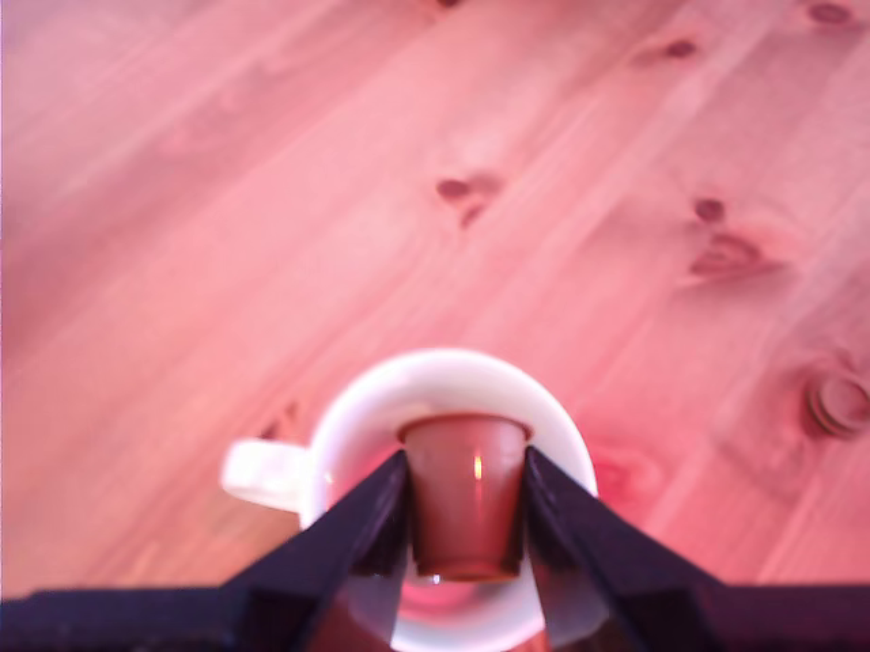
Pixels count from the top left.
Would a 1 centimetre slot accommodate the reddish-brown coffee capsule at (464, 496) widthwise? Nope.
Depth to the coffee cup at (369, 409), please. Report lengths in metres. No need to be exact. Approximately 0.18 metres.
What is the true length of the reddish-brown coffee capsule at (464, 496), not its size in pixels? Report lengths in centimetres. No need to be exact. Approximately 3 centimetres.
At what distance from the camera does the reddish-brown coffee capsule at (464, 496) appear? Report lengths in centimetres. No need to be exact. Approximately 11 centimetres.
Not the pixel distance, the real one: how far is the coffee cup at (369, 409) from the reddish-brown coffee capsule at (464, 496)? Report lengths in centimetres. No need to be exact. Approximately 8 centimetres.
